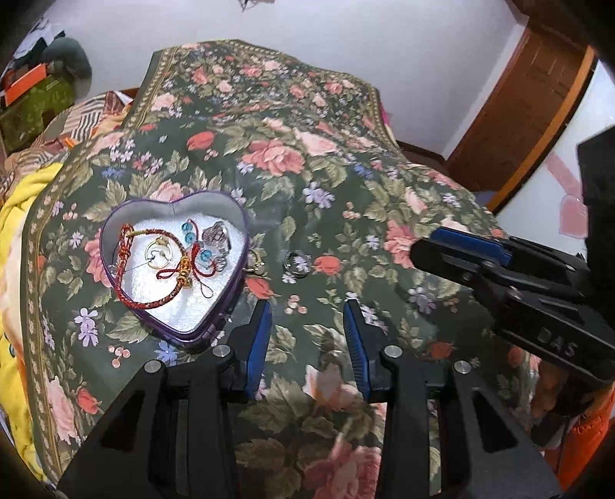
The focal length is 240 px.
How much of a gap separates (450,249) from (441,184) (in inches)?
8.56

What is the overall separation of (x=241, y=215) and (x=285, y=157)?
3.72 inches

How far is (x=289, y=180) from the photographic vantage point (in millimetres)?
196

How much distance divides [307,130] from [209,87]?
0.347 meters

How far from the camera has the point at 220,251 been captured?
13.2cm

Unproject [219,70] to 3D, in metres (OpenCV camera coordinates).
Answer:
(-0.227, -0.450, 0.444)

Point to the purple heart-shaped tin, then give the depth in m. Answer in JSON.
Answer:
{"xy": [169, 268], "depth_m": 0.121}

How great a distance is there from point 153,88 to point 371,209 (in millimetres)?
509

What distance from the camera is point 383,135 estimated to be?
656mm

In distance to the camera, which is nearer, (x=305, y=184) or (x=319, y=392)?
(x=319, y=392)

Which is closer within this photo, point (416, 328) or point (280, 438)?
point (280, 438)

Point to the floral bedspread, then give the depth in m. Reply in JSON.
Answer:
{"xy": [346, 199], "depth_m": 0.216}

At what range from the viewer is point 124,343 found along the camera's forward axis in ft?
0.327

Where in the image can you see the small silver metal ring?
(295, 264)

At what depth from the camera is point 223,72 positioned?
1.483ft

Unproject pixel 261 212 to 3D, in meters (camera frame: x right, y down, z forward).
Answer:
(-0.038, -0.028, 0.187)

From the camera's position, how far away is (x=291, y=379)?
0.126 metres

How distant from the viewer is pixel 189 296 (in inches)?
4.33

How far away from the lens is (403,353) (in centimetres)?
7.2

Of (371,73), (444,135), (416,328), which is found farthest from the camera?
(444,135)
